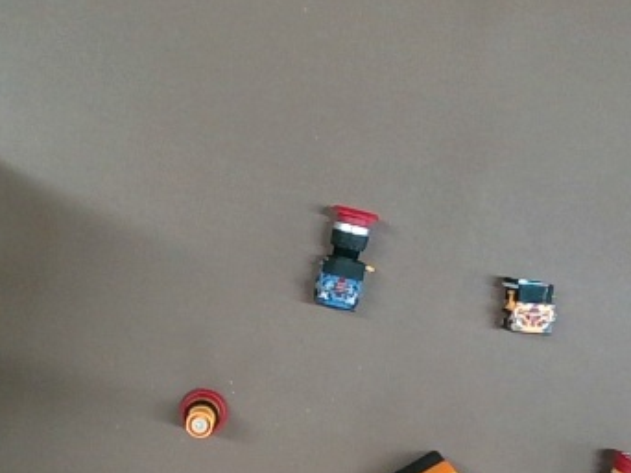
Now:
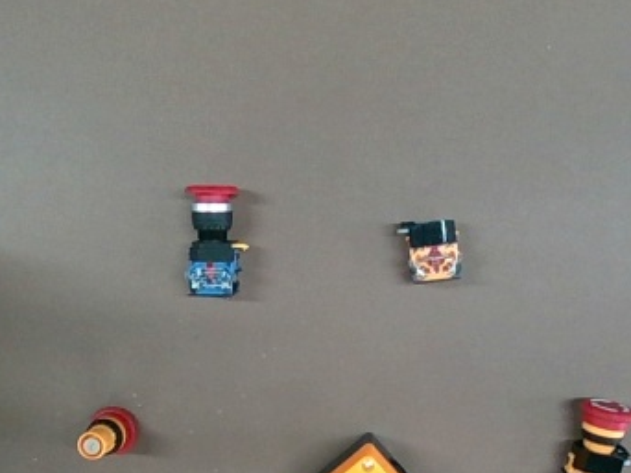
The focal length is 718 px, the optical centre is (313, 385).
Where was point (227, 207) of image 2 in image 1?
[366, 232]
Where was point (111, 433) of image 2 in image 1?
[212, 414]
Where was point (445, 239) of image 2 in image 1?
[544, 300]
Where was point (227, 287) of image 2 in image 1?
[351, 302]
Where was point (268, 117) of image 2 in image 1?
[412, 159]
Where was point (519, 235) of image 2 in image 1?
[594, 307]
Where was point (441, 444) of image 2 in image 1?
[493, 470]
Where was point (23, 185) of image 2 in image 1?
[169, 166]
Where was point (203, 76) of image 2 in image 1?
[364, 109]
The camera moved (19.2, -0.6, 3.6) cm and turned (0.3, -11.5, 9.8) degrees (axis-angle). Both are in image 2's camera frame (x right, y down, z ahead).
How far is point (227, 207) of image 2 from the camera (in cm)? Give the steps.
Same point in image 1: (366, 232)
Lens distortion: small
With the camera's turn undone = (366, 232) rotated by (-0.3, 11.5, -9.8) degrees = (486, 212)
Parallax in x = 486 - 227 = 259 px
Pixels from centre = 486 - 313 = 173 px
Depth = (focal length * move right - pixels from centre * move ahead) / parallax = (718 * 19.2 - 173 * 3.6) / 259 = (13785.6 - 622.8) / 259 = 13162.8 / 259 = 50.8 cm
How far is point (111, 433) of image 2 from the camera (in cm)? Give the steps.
Same point in image 1: (212, 414)
Lens distortion: small
With the camera's turn undone = (212, 414) rotated by (-0.3, 11.5, -9.8) degrees = (363, 422)
Parallax in x = 363 - 111 = 252 px
Pixels from centre = 363 - 313 = 50 px
Depth = (focal length * move right - pixels from centre * move ahead) / parallax = (718 * 19.2 - 50 * 3.6) / 252 = (13785.6 - 180) / 252 = 13605.6 / 252 = 54.0 cm
